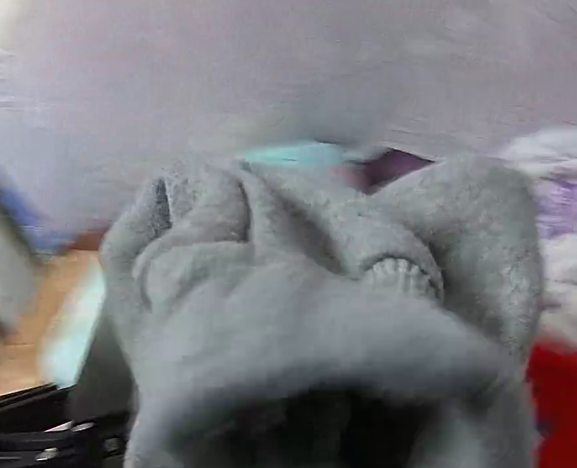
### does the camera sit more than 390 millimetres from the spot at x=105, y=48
yes

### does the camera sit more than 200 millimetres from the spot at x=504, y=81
yes

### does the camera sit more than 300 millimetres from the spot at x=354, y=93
yes

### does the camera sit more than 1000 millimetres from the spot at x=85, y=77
no

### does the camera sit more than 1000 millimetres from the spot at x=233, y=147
no

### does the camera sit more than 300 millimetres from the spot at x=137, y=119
yes

